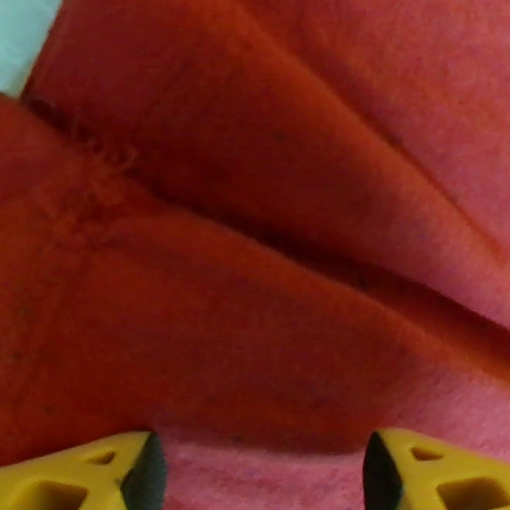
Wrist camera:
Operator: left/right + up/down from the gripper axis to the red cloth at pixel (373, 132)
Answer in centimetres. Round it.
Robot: Right by 3 centimetres, up by 5 centimetres.
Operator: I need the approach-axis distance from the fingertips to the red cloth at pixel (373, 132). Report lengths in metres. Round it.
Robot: 0.03 metres.
